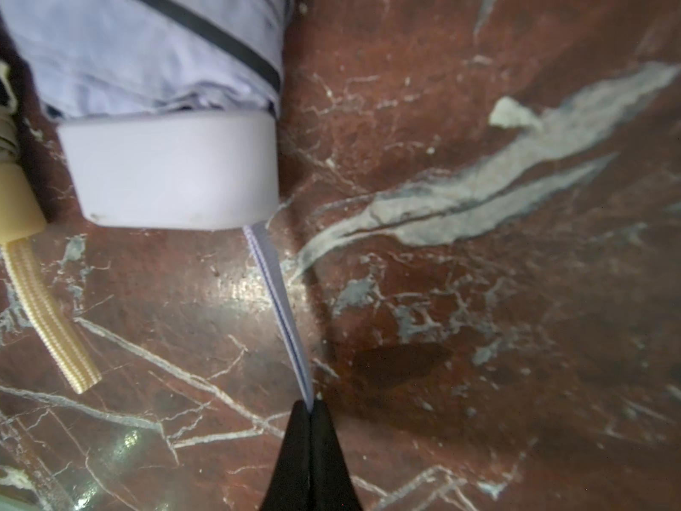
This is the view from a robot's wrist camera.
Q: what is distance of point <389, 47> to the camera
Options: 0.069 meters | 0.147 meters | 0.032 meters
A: 0.069 meters
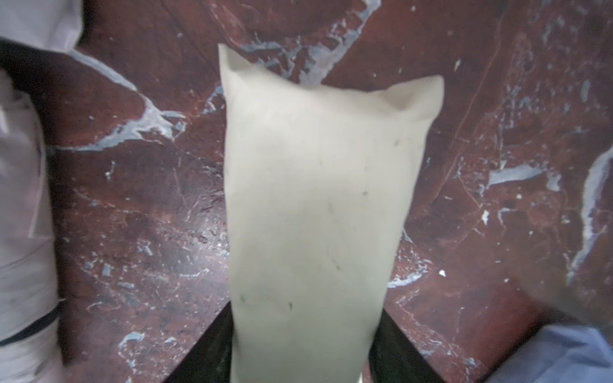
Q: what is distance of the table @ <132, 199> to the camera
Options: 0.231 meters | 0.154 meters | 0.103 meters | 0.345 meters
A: 0.103 meters
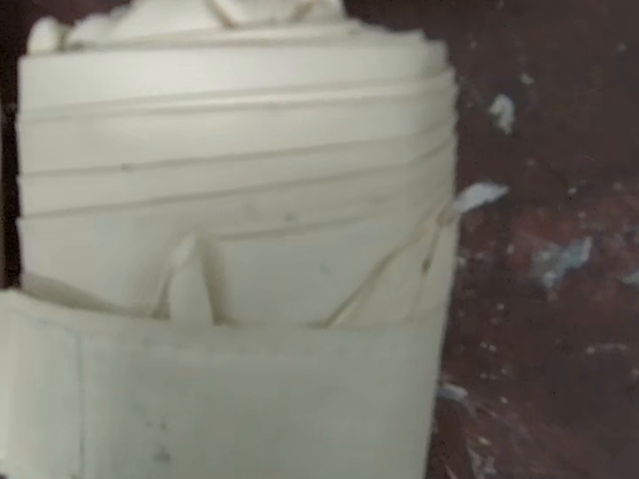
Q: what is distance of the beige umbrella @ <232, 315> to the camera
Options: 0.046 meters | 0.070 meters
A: 0.070 meters
